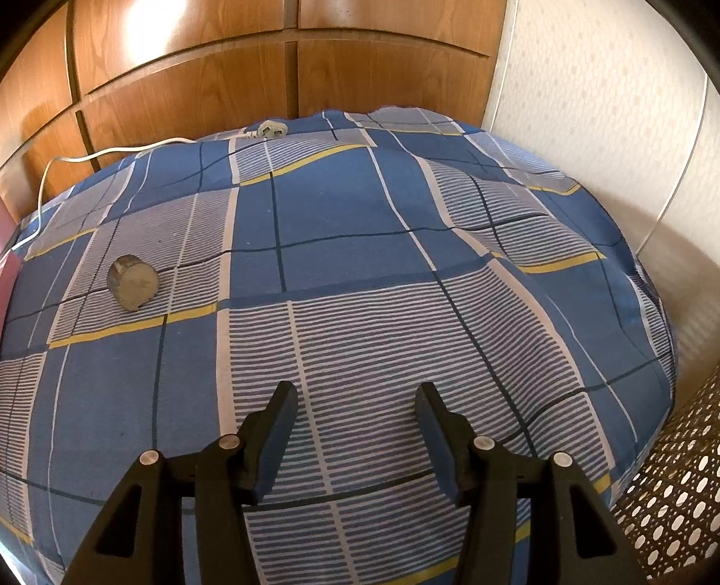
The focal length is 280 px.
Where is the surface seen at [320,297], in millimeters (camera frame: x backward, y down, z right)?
(-159, 3, -22)

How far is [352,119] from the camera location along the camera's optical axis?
0.393m

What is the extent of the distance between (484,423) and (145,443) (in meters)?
0.163

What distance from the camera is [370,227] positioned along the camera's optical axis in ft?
0.680

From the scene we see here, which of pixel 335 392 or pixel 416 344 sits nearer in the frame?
pixel 335 392

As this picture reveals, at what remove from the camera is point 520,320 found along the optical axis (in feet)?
0.456

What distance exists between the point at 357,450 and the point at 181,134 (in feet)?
1.689

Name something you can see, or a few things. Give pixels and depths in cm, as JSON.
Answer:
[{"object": "plaid cloth", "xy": [344, 213], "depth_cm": 21.8}, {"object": "grey cylinder", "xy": [131, 282], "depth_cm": 13.2}]

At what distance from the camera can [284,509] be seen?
3.19 inches

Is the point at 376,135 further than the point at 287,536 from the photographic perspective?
Yes

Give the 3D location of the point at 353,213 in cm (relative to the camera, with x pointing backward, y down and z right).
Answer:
(-21.9, -6.3, -0.5)

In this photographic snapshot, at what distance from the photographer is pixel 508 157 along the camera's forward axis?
35.2 centimetres

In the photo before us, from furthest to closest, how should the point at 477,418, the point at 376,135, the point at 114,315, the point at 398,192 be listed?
the point at 376,135, the point at 398,192, the point at 114,315, the point at 477,418

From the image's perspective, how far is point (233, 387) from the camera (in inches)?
4.64

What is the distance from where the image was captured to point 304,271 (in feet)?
0.566

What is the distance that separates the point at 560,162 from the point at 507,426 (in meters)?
0.464

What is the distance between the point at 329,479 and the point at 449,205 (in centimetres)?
21.6

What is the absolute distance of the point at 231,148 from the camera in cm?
25.6
